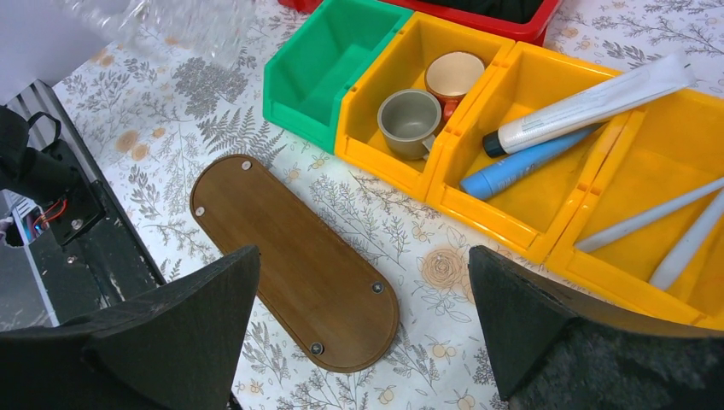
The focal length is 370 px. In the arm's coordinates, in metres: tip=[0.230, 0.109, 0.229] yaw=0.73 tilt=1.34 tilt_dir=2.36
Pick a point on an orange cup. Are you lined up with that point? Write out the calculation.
Orange cup: at (453, 73)
Where the gripper would land if it went straight down: (421, 332)
Offset right in the picture ≈ 0.057 m
Offset up in the picture ≈ 0.253 m
Picture right, in the arm's axes = (cos(yaw), sin(yaw)) = (cos(0.73), sin(0.73)) = (0.745, 0.667)
Picture up, in the arm's axes = (-sin(yaw), cos(yaw)) = (-0.667, 0.745)
Move = offset right × picture right + offset up × picture up = 0.057 × (0.745, 0.667) + 0.253 × (-0.667, 0.745) = (-0.126, 0.227) m
Target = tip + move = (0.230, 0.109) + (-0.126, 0.227) = (0.104, 0.336) m
Distance to move = √((-0.126)² + 0.227²) = 0.260 m
Lined up (within 0.02 m)? 0.260 ≥ 0.02, so no
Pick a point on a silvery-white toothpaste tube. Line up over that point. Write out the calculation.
Silvery-white toothpaste tube: at (655, 80)
Where the gripper would land if it went straight down: (421, 332)
Offset right in the picture ≈ 0.205 m
Offset up in the picture ≈ 0.168 m
Picture right, in the arm's axes = (cos(yaw), sin(yaw)) = (cos(0.73), sin(0.73)) = (0.745, 0.667)
Picture up, in the arm's axes = (-sin(yaw), cos(yaw)) = (-0.667, 0.745)
Move = offset right × picture right + offset up × picture up = 0.205 × (0.745, 0.667) + 0.168 × (-0.667, 0.745) = (0.041, 0.262) m
Target = tip + move = (0.230, 0.109) + (0.041, 0.262) = (0.271, 0.371) m
Distance to move = √(0.041² + 0.262²) = 0.265 m
Already lined up (within 0.02 m)? 0.265 ≥ 0.02, so no
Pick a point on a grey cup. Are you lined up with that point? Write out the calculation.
Grey cup: at (411, 111)
Where the gripper would land if it went straight down: (421, 332)
Offset right in the picture ≈ 0.008 m, ignoring height (the point only appears left of the landing spot because of the viewpoint)
Offset up in the picture ≈ 0.225 m
Picture right, in the arm's axes = (cos(yaw), sin(yaw)) = (cos(0.73), sin(0.73)) = (0.745, 0.667)
Picture up, in the arm's axes = (-sin(yaw), cos(yaw)) = (-0.667, 0.745)
Move = offset right × picture right + offset up × picture up = 0.008 × (0.745, 0.667) + 0.225 × (-0.667, 0.745) = (-0.144, 0.173) m
Target = tip + move = (0.230, 0.109) + (-0.144, 0.173) = (0.086, 0.282) m
Distance to move = √((-0.144)² + 0.173²) = 0.225 m
Lined up (within 0.02 m)? 0.225 ≥ 0.02, so no
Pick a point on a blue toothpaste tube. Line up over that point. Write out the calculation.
Blue toothpaste tube: at (499, 175)
Where the gripper would land if it went straight down: (421, 332)
Offset right in the picture ≈ 0.089 m
Offset up in the picture ≈ 0.138 m
Picture right, in the arm's axes = (cos(yaw), sin(yaw)) = (cos(0.73), sin(0.73)) = (0.745, 0.667)
Picture up, in the arm's axes = (-sin(yaw), cos(yaw)) = (-0.667, 0.745)
Move = offset right × picture right + offset up × picture up = 0.089 × (0.745, 0.667) + 0.138 × (-0.667, 0.745) = (-0.026, 0.162) m
Target = tip + move = (0.230, 0.109) + (-0.026, 0.162) = (0.204, 0.271) m
Distance to move = √((-0.026)² + 0.162²) = 0.164 m
Already lined up (within 0.02 m)? 0.164 ≥ 0.02, so no
